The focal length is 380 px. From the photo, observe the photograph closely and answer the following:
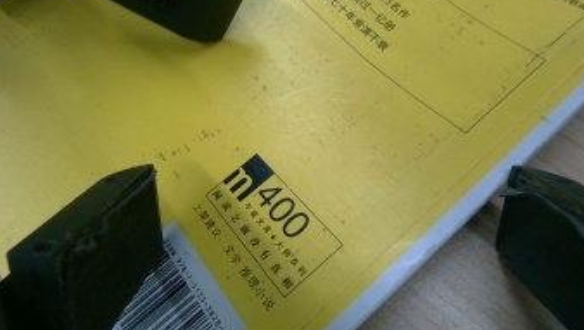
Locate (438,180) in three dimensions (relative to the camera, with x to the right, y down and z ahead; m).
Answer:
(0.038, 0.004, 0.098)

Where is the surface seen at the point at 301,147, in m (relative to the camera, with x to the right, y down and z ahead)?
(0.002, -0.004, 0.096)

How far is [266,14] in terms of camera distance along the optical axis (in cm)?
12.3

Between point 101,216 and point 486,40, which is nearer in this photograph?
point 101,216

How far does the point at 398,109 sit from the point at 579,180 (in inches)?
2.09

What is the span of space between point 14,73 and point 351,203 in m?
0.121

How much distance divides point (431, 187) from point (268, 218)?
4.3cm

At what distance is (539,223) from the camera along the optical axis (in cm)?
7.1

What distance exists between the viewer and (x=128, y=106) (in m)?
0.110

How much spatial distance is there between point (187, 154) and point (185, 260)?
28 millimetres

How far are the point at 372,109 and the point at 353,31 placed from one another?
0.092 feet

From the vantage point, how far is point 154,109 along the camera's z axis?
0.108m

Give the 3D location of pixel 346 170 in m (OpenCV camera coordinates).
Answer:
(0.015, 0.001, 0.102)

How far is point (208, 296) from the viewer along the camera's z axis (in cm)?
9.8

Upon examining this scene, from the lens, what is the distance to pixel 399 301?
0.322 feet

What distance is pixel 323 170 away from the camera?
0.095 metres

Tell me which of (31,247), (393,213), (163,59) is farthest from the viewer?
(163,59)

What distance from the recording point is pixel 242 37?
0.118 m

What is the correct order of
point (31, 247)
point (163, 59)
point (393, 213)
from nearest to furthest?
1. point (31, 247)
2. point (393, 213)
3. point (163, 59)

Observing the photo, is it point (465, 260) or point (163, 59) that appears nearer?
point (465, 260)

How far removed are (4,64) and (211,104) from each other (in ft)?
0.276

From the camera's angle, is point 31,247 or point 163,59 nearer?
point 31,247

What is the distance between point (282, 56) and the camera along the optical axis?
0.106 m
